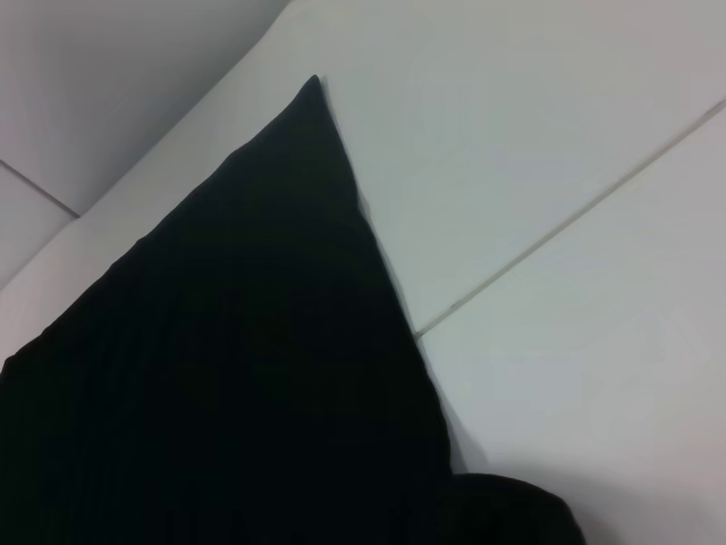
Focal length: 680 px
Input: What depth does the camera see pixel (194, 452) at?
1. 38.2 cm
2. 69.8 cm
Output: 1
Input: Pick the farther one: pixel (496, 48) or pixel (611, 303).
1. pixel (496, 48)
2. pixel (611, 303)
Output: 1
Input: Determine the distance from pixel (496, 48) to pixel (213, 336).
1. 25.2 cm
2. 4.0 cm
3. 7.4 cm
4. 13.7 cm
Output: 1
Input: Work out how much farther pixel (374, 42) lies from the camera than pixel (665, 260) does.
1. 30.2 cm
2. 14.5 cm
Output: 1
